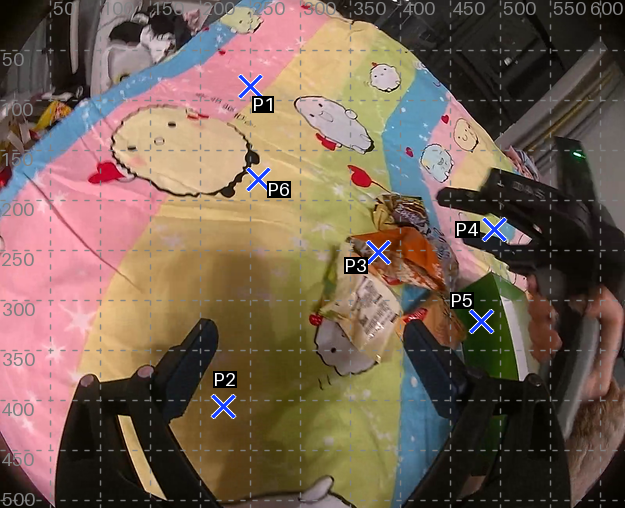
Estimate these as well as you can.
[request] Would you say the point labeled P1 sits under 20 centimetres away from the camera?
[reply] Nope
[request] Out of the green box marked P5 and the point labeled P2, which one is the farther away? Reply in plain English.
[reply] The green box marked P5.
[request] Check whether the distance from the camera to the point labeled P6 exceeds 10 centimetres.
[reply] Yep
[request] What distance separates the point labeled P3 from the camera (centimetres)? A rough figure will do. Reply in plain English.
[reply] Approximately 21 centimetres.
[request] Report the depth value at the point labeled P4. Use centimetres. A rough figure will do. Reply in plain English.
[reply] Depth: 59 centimetres.
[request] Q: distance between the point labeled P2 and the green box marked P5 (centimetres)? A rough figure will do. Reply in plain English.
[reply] About 30 centimetres.
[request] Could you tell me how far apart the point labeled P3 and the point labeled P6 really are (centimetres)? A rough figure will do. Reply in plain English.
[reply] Around 13 centimetres, point to point.
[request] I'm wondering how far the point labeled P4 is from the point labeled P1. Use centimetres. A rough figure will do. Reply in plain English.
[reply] Just about 75 centimetres.
